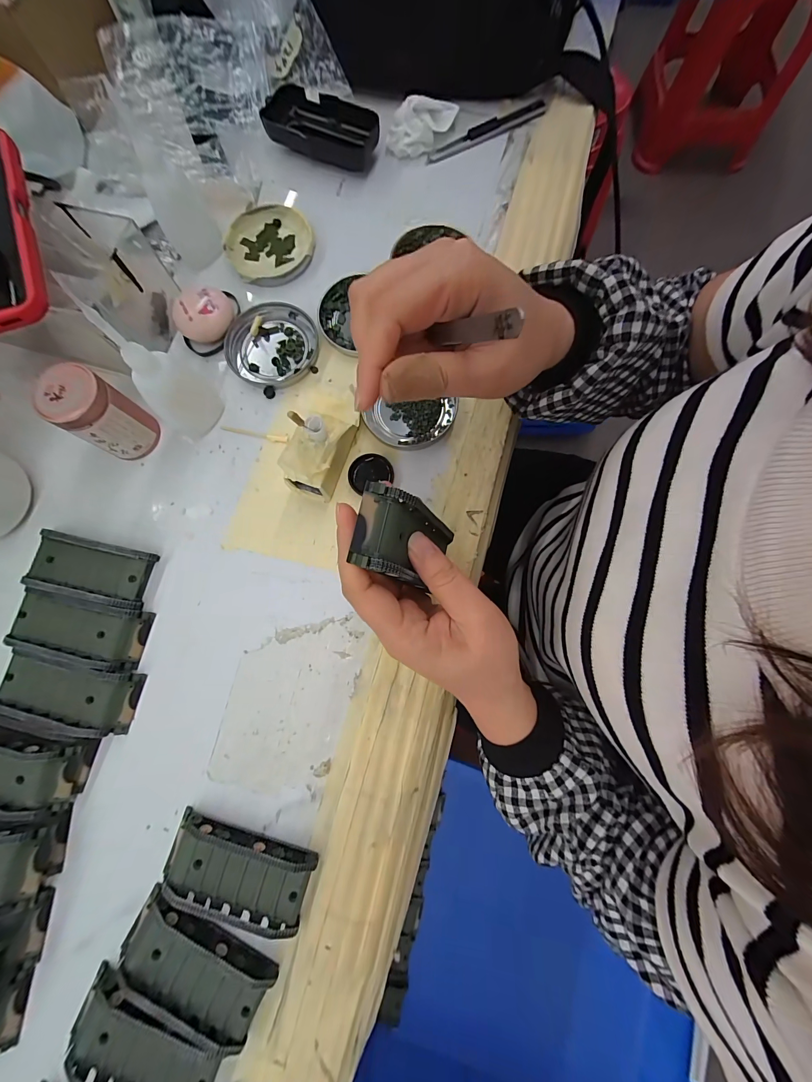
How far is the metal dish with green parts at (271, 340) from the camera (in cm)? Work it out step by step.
Opposite edges: (224, 345), (319, 345)
Real size ≈ 8.4 cm
Size in the image = 319 - 224 = 95 px
Focal length ≈ 360 px
Distance = focal length · real size / size in the image = 360 · 8.4 / 95 = 31.8 cm
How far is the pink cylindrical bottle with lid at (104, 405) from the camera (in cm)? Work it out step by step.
Opposite edges: (37, 379), (159, 441)
Real size ≈ 10.4 cm
Size in the image = √((159 - 37)² + (441 - 379)²) = 137 px
Distance = focal length · real size / size in the image = 360 · 10.4 / 137 = 27.3 cm
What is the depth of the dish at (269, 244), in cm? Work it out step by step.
Opposite edges: (224, 244), (315, 244)
Real size ≈ 8.5 cm
Size in the image = 315 - 224 = 91 px
Distance = focal length · real size / size in the image = 360 · 8.5 / 91 = 33.6 cm
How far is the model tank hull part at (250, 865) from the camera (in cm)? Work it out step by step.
Opposite edges: (168, 854), (303, 902)
Real size ≈ 9.4 cm
Size in the image = √((303 - 168)² + (902 - 854)²) = 143 px
Distance = focal length · real size / size in the image = 360 · 9.4 / 143 = 23.7 cm
